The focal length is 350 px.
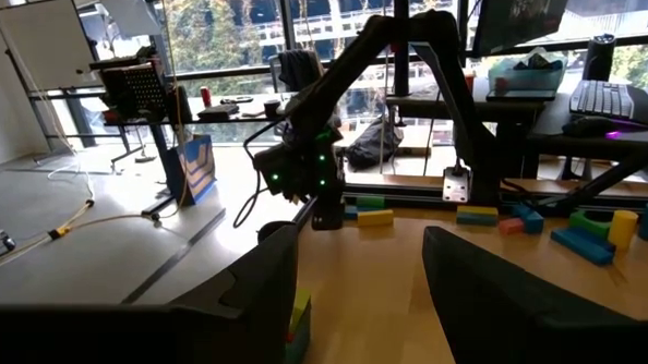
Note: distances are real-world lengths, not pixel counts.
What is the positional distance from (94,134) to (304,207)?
4395mm

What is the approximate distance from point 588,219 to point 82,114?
500.2cm

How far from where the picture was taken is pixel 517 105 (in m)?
0.92

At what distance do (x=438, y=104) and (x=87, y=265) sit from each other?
2.36 metres

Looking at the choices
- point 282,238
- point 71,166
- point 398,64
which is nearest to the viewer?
point 282,238

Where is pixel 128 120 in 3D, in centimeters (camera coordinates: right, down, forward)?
(-135.9, -42.7, 241.7)

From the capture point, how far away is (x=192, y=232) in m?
2.51

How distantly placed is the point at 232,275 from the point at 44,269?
287.5cm

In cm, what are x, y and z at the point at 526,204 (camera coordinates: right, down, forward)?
(40.3, 4.5, 70.5)

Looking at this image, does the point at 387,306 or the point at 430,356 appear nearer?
the point at 430,356

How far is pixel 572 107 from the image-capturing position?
976mm

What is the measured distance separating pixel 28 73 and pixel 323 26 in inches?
123.96

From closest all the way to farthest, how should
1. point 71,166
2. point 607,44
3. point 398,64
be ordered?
point 398,64, point 607,44, point 71,166

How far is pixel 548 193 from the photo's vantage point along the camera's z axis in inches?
28.94

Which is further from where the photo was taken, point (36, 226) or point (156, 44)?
point (156, 44)

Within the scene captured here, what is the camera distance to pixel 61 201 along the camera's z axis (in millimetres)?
3219

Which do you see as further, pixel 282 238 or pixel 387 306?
pixel 387 306

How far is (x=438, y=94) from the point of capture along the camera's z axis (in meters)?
1.07

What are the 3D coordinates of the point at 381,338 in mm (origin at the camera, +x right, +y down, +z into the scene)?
(76, 210, 471)

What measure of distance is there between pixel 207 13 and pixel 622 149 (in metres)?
3.65

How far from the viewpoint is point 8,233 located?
2.73 m

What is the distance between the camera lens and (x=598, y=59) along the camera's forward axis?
1916 millimetres

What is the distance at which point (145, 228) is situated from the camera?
263.5 centimetres
